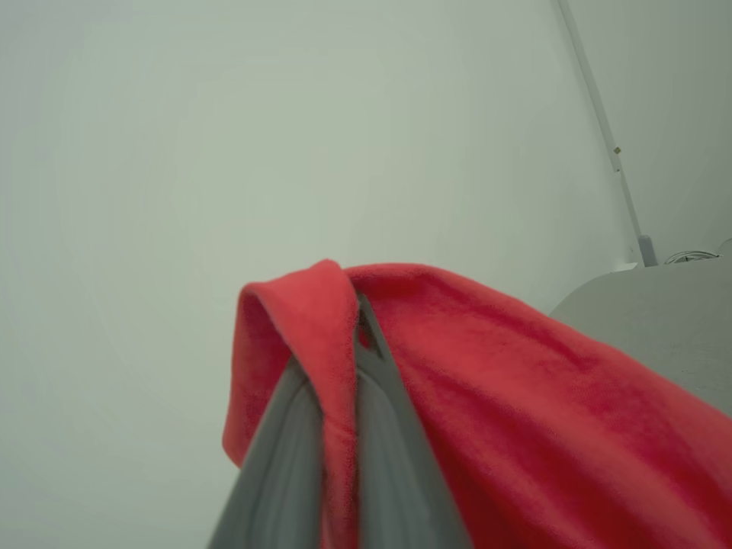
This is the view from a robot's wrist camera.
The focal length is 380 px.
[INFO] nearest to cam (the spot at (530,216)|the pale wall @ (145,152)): pale wall @ (145,152)
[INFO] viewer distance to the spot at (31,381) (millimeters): 370
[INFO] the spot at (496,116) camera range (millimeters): 743
